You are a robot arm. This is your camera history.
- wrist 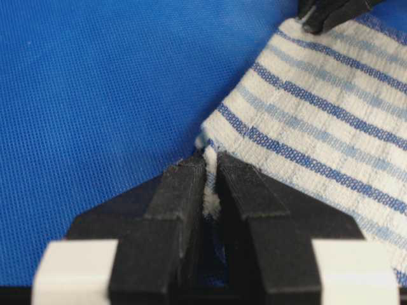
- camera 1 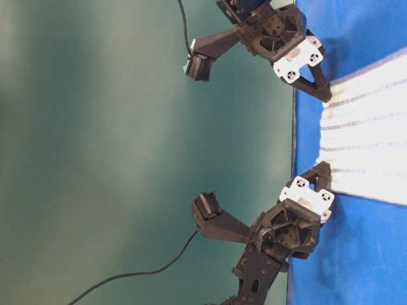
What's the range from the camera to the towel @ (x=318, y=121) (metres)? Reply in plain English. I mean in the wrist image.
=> Maybe 0.173 meters.
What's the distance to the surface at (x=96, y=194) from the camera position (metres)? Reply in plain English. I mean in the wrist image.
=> The depth is 0.151 meters.
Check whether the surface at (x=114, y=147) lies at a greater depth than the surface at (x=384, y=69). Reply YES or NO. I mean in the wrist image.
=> NO
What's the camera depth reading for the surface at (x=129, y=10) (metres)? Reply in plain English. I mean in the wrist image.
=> I'd estimate 0.180 meters.
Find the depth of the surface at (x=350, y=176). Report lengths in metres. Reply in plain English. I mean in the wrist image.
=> It's roughly 0.167 meters from the lens.
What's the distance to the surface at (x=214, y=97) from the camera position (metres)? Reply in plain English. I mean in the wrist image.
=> It's roughly 0.168 meters from the lens.
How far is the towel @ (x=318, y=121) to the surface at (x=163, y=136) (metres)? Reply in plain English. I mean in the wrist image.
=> I'd say 0.067 meters.
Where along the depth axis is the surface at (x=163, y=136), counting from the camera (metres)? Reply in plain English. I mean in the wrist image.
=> Around 0.157 meters.
